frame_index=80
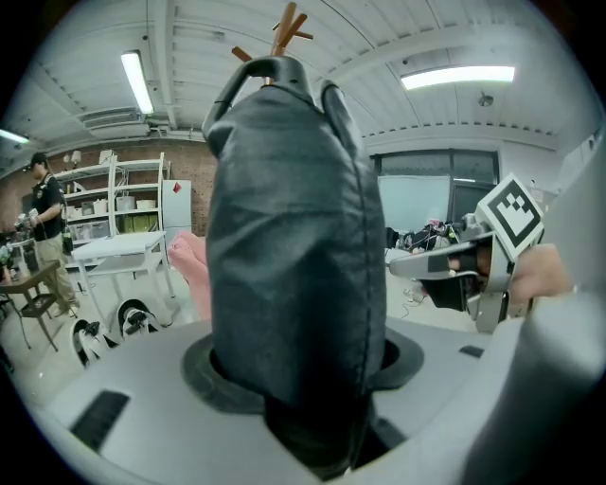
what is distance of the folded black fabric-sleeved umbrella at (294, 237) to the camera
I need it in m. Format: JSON {"result_m": 0.07}
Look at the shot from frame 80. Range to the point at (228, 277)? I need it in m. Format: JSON {"result_m": 0.07}
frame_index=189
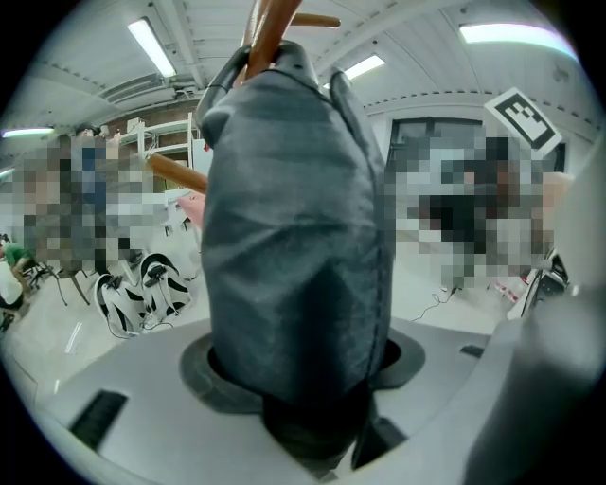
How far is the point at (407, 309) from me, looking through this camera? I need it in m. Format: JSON {"result_m": 1.03}
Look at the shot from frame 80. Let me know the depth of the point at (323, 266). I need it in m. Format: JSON {"result_m": 0.07}
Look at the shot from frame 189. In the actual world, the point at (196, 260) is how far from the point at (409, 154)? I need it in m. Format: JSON {"result_m": 4.12}
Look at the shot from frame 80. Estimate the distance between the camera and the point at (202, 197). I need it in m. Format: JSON {"result_m": 2.62}
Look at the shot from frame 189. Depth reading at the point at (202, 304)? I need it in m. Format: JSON {"result_m": 0.91}
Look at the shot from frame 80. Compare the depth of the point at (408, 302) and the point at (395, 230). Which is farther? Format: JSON {"result": "point at (395, 230)"}
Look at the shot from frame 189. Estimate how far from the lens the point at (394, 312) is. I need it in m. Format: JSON {"result_m": 1.02}
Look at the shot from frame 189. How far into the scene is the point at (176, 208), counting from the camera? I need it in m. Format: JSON {"result_m": 0.86}
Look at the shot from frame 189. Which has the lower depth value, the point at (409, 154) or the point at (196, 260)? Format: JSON {"result": "point at (196, 260)"}
